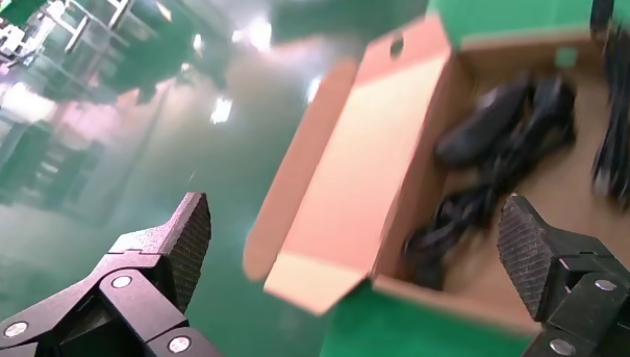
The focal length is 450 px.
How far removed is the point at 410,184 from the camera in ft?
1.30

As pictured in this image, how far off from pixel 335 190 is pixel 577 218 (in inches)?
9.33

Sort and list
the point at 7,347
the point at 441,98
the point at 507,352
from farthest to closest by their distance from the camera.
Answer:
the point at 441,98 > the point at 507,352 > the point at 7,347

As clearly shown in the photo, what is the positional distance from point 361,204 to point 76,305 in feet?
1.15

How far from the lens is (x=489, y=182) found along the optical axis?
36.4 centimetres

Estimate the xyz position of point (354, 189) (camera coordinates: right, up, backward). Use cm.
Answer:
(4.1, -1.2, -46.3)

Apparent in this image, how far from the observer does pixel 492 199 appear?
363 mm

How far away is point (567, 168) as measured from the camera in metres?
0.36

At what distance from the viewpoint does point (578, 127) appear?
1.195ft

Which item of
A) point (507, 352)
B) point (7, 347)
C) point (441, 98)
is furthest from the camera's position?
point (441, 98)

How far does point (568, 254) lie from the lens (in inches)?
4.61

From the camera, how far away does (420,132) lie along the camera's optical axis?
409mm

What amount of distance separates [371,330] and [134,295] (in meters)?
0.33

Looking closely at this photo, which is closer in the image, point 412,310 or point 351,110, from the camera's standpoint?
point 412,310

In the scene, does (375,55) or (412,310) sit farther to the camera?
(375,55)

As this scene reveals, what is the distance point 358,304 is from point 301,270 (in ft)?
0.25

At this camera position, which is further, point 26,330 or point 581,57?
point 581,57

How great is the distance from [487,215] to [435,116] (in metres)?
0.11

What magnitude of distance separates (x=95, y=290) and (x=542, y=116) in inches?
14.02

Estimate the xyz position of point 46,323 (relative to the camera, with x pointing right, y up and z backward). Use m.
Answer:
(-0.056, -0.030, -0.095)

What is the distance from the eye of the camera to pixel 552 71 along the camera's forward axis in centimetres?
39.6

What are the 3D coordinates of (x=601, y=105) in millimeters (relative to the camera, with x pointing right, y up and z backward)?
(233, 59, -360)

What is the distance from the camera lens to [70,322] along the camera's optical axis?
10.0cm
